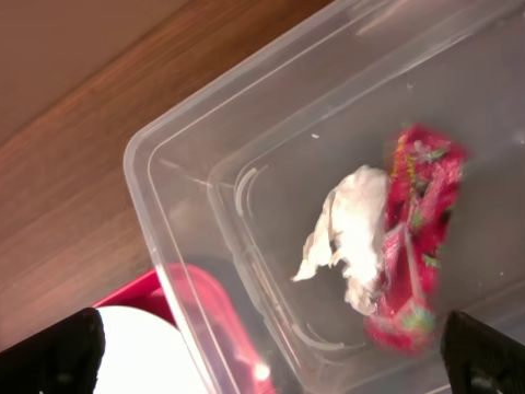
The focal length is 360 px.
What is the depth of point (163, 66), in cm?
31.9
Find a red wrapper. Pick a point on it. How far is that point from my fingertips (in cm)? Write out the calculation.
Where the fingertips would meet: at (271, 326), depth ≈ 9.5 cm
Red wrapper: at (430, 158), depth ≈ 23.0 cm
Ahead = object depth - fingertip depth = 23.0 - 9.5 = 13.5 cm
Right of the fingertips ≈ 10.3 cm
Down from the fingertips ≈ -5.9 cm
Total distance = √(ahead² + right² + down²) = √(13.5² + 10.3² + (-5.9)²) = 18.0 cm
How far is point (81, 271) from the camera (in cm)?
31.7
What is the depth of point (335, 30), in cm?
17.4
